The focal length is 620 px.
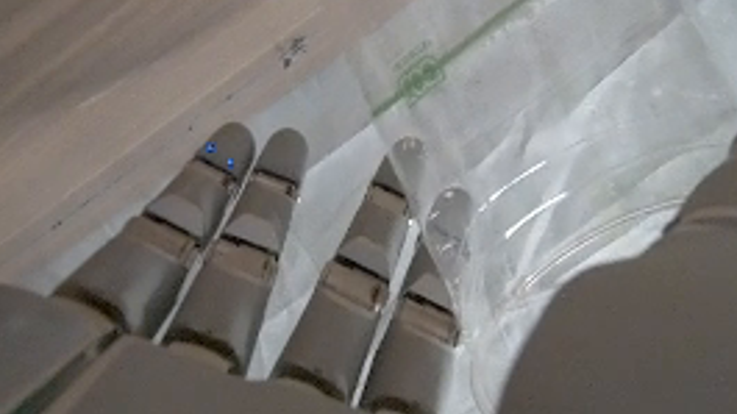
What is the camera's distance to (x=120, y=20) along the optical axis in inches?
5.76

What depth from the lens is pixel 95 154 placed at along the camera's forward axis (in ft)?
0.896

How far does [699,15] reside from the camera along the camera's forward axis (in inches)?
25.91

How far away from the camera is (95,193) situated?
1.233 ft
